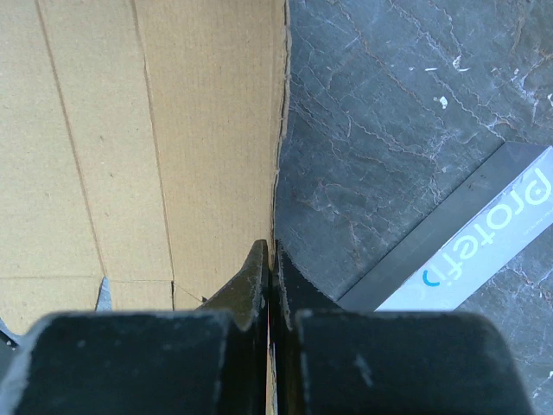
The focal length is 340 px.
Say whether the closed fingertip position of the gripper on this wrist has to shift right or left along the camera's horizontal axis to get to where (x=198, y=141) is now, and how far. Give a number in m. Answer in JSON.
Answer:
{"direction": "left", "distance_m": 0.040}

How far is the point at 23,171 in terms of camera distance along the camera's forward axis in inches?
8.02

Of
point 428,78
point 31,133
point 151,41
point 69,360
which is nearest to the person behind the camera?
point 69,360

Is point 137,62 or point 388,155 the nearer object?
point 137,62

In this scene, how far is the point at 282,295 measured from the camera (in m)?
0.09

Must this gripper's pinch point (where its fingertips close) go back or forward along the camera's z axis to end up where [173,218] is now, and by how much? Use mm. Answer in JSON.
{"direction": "forward", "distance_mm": 56}

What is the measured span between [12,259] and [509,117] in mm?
353

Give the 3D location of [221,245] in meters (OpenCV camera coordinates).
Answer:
(-0.033, 0.023, 0.208)

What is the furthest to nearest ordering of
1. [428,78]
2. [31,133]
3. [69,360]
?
[428,78] > [31,133] > [69,360]

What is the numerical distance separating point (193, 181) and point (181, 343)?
0.560 feet

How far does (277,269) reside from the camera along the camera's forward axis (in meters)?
0.11

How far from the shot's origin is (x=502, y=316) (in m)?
0.28

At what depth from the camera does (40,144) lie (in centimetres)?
19.7

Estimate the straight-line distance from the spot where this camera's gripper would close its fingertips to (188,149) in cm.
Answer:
8.0

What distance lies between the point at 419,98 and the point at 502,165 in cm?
7.0

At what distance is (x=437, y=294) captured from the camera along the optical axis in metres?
0.22

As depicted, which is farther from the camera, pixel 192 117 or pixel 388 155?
pixel 388 155

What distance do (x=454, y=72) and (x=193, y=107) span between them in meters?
0.17

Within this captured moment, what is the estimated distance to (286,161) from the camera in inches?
8.95

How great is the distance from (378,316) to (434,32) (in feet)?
0.76

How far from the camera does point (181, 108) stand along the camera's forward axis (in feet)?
0.60

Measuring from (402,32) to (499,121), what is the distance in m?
0.09

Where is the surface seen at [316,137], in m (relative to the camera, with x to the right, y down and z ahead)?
(0.028, -0.047, 0.224)

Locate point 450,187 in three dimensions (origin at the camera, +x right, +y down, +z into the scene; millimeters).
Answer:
(126, -15, 241)

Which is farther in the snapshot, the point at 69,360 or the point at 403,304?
the point at 403,304

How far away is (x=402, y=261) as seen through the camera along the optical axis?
0.23m

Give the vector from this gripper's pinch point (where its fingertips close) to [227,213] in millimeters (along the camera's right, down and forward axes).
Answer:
(-26, -15, 51)
